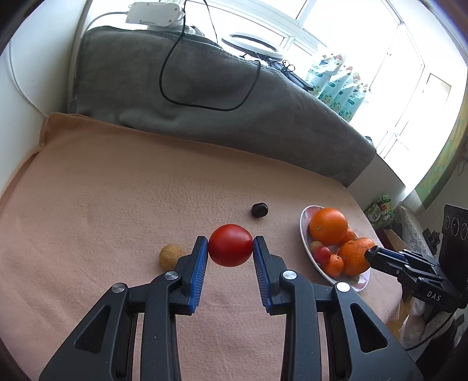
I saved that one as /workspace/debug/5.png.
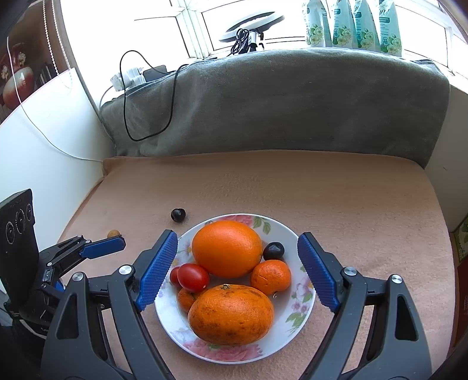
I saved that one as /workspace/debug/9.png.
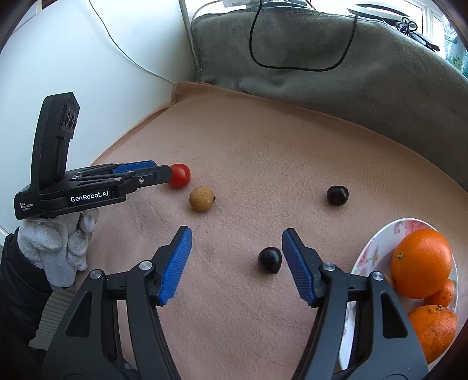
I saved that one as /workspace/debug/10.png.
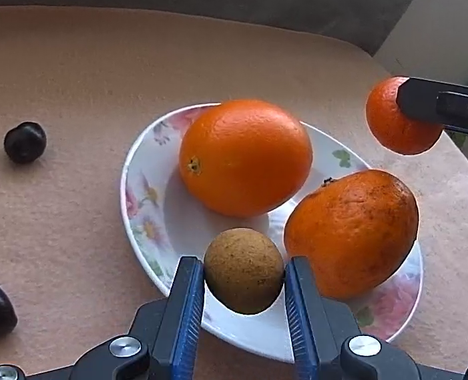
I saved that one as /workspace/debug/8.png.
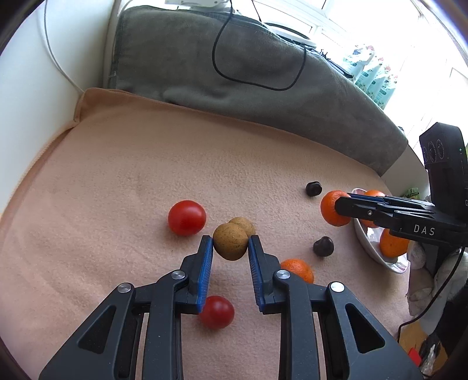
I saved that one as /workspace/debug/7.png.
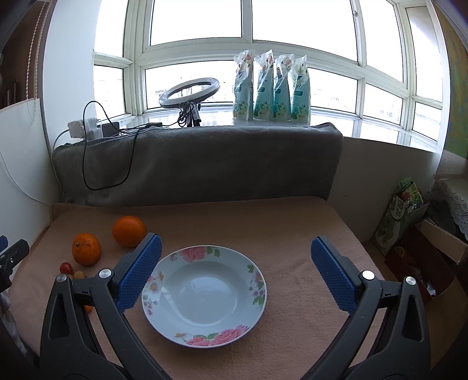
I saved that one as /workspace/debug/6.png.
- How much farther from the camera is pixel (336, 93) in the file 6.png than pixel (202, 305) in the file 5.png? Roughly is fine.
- 36 in
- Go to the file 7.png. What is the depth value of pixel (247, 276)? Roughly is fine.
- 6 in
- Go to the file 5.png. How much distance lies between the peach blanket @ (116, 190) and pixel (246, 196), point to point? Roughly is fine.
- 8 in
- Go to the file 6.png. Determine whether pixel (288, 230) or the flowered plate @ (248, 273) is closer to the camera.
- the flowered plate @ (248, 273)
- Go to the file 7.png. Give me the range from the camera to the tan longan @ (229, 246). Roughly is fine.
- 5 in
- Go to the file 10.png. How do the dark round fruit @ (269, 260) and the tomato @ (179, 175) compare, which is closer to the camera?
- the dark round fruit
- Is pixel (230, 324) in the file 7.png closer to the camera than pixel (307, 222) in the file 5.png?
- yes
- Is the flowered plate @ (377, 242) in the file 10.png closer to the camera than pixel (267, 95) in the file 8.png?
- yes
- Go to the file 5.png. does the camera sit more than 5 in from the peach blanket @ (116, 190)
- yes
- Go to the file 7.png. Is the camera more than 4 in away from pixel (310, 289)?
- no
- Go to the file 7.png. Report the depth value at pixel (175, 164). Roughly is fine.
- 8 in
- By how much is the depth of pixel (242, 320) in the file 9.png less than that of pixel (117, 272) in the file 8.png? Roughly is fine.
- 3 in
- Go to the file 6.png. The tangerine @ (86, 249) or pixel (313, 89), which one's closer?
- the tangerine @ (86, 249)
